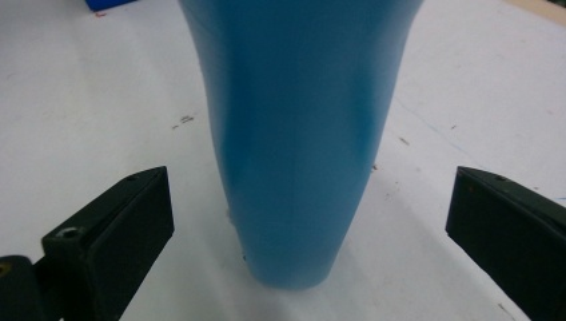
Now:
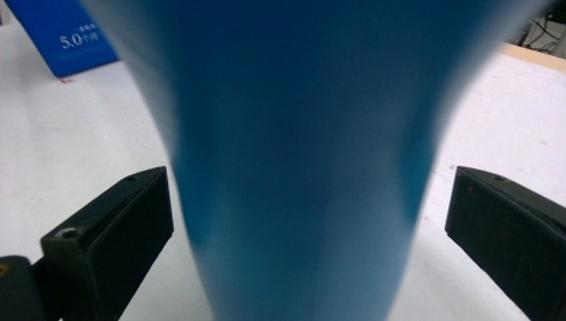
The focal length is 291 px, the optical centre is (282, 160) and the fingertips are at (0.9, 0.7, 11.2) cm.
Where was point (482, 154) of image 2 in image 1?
[485, 118]
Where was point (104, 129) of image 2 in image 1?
[138, 63]
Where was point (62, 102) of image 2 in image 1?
[98, 35]
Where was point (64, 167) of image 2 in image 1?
[105, 96]
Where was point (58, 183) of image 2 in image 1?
[99, 110]
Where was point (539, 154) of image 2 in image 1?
[541, 122]
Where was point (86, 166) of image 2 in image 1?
[123, 96]
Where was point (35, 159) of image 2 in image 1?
[81, 87]
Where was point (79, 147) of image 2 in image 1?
[116, 79]
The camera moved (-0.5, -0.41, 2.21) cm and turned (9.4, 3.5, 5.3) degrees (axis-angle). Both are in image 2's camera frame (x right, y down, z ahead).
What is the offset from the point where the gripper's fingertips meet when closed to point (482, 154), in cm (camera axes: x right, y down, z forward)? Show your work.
Match in image 1: (485, 118)
Lens distortion: small
Without the rotation = (485, 118) rotated by (-9.4, -3.5, -5.3) degrees = (455, 150)
Shift in x = 455 − 482 = -27 px
Pixels from centre = 455 − 282 = 173 px
Depth = (focal length × move right − pixels from centre × move ahead) / shift = (291 × (-0.5) − 173 × 2.21) / (-27) = (-145.5 − 382.33) / (-27) = -527.83 / (-27) = 19.5 cm
Right of the camera = (x − centre x) × depth / focal length = (482 − 282) × 19.5 / 291 = 13.4 cm
Down from the camera = (y − centre y) × depth / focal length = (154 − 160) × 19.5 / 291 = -0.4 cm
From the fingertips = (right, down, depth) − fingertips = (13.4, -0.4, 19.5) − (0.9, 0.7, 11.2) = (12.5, -1.1, 8.3) cm
If I closed now, would that point be between the fingertips? no
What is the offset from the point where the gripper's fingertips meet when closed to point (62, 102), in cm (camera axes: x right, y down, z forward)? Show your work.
Match in image 1: (98, 35)
Lens distortion: small
Without the rotation = (98, 35) rotated by (-9.4, -3.5, -5.3) degrees = (74, 102)
Shift in x = 74 − 62 = 12 px
Pixels from centre = 74 − 282 = -208 px
Depth = (focal length × move right − pixels from centre × move ahead) / shift = (291 × (-0.5) − (-208) × 2.21) / 12 = (-145.5 − (-459.68)) / 12 = 314.18 / 12 = 26.2 cm
Right of the camera ≈ -20.1 cm
Down from the camera ≈ -5.3 cm
From the fingertips = (right, down, depth) − fingertips = (-20.1, -5.3, 26.2) − (0.9, 0.7, 11.2) = (-21.0, -6.0, 15.0) cm
If I closed now, would that point be between the fingertips? no
